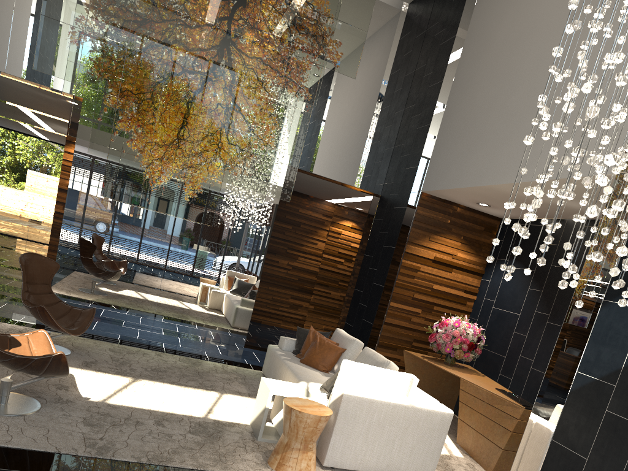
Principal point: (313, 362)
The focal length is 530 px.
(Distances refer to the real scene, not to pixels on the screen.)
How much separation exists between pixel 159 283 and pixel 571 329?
560cm

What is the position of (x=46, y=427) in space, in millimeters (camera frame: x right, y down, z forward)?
(-1871, 452, 3697)

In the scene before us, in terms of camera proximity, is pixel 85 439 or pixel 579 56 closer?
pixel 579 56

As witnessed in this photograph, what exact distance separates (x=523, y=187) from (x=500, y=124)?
0.83m

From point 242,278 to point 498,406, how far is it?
426 centimetres

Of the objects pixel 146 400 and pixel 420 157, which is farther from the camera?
pixel 420 157

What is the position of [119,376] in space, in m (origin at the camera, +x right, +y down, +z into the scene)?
(-1.91, 0.14, 5.21)

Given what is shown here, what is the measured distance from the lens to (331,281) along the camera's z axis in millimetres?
11439

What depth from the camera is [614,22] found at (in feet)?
14.2

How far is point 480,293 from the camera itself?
7.51 m

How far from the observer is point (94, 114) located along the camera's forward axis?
241 inches

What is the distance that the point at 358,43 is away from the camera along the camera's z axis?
6701 millimetres

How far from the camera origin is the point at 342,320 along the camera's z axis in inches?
345

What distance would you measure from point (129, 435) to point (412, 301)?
4566mm

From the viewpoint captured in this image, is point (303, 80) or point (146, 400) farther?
point (303, 80)

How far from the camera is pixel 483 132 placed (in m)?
5.83

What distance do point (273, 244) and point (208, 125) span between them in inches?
176

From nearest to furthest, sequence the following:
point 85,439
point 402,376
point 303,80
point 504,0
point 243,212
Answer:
1. point 85,439
2. point 402,376
3. point 504,0
4. point 303,80
5. point 243,212

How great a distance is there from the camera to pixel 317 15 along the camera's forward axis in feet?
21.3

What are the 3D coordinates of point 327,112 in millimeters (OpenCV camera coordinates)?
(201, -3639, 7697)

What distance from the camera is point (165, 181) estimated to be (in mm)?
6500

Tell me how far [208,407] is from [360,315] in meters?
3.70

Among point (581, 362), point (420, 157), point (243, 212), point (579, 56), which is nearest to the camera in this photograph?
point (579, 56)
